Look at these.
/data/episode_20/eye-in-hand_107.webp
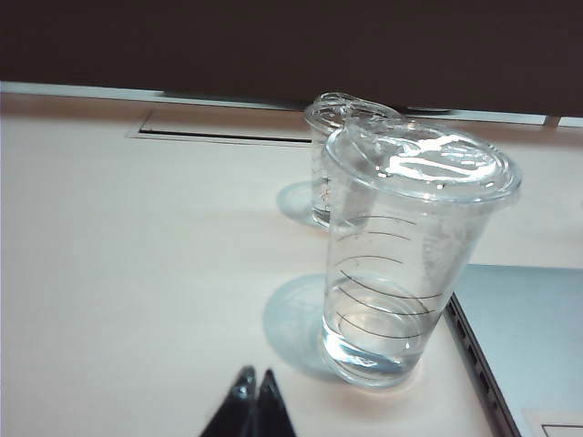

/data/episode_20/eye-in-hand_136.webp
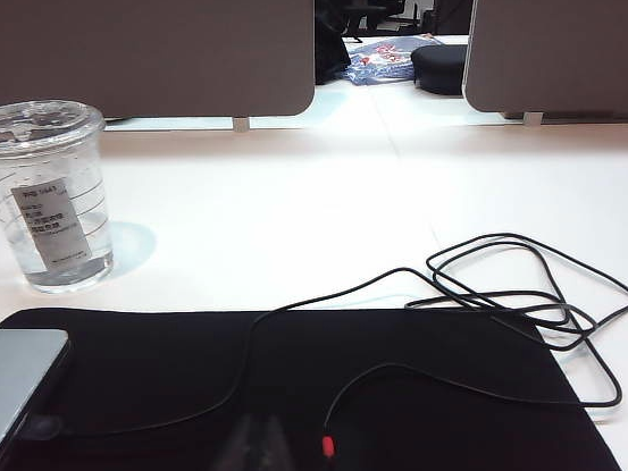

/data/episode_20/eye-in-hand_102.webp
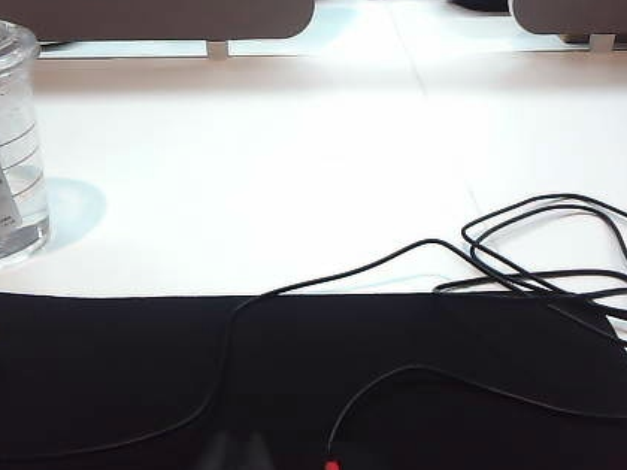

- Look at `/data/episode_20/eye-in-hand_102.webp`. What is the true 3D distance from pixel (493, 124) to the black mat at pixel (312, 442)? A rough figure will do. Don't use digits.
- three hundred fifty millimetres
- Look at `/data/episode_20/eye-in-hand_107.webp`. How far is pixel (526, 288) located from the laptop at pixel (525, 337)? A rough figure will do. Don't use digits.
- fifty-seven millimetres
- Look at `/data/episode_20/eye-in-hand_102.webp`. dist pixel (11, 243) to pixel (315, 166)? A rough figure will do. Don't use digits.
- two hundred eight millimetres
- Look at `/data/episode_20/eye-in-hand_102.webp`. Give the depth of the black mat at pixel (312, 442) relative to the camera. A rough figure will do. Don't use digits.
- two hundred seventy-three millimetres
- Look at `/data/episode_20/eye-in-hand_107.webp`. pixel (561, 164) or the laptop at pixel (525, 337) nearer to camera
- the laptop at pixel (525, 337)
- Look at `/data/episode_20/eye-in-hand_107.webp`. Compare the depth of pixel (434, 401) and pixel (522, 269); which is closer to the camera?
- pixel (434, 401)
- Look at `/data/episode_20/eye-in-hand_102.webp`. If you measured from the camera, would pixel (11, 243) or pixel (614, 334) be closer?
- pixel (614, 334)
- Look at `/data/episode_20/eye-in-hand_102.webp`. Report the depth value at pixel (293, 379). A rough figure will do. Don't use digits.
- three hundred two millimetres
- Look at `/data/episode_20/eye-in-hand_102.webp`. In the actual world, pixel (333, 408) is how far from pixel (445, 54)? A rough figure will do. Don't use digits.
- four hundred ninety millimetres
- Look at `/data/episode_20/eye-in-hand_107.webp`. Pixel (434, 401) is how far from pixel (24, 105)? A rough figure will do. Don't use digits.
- six hundred seventy-five millimetres
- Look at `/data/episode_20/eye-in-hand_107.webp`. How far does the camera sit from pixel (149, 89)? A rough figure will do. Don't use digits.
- six hundred sixty millimetres
